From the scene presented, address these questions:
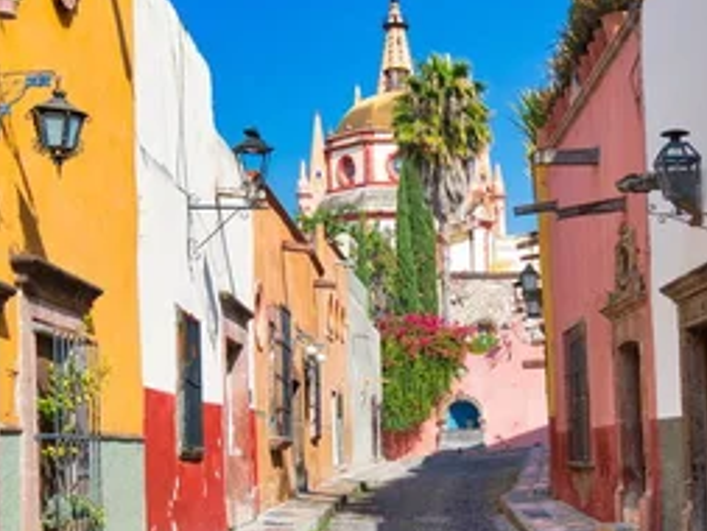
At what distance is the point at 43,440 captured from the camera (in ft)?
27.9

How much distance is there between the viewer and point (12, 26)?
8033 millimetres

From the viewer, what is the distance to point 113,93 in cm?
1077

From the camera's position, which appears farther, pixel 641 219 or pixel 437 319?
pixel 437 319

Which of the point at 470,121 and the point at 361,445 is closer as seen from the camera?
the point at 361,445

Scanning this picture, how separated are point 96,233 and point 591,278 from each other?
7.65m

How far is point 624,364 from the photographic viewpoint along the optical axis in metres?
14.4

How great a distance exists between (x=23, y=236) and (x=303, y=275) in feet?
56.4

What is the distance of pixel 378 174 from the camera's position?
6723cm

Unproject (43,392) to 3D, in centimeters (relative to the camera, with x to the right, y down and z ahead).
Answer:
(-180, 74, 868)

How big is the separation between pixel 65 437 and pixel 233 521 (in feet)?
24.3

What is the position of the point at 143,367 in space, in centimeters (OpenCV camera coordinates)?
(-162, 79, 1152)

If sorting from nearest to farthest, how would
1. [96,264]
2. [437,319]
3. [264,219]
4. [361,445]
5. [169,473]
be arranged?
1. [96,264]
2. [169,473]
3. [264,219]
4. [361,445]
5. [437,319]

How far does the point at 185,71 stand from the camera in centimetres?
1433

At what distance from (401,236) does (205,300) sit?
3411 cm

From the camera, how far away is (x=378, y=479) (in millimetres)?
30193

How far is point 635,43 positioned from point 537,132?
7506 mm

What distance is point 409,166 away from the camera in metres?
50.5

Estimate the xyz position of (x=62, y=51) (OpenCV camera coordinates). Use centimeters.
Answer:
(-180, -133, 925)

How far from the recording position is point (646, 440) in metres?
12.9

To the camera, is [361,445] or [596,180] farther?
[361,445]

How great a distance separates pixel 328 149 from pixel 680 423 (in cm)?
5927

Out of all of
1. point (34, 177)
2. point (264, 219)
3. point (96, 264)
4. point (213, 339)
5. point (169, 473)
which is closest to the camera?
point (34, 177)
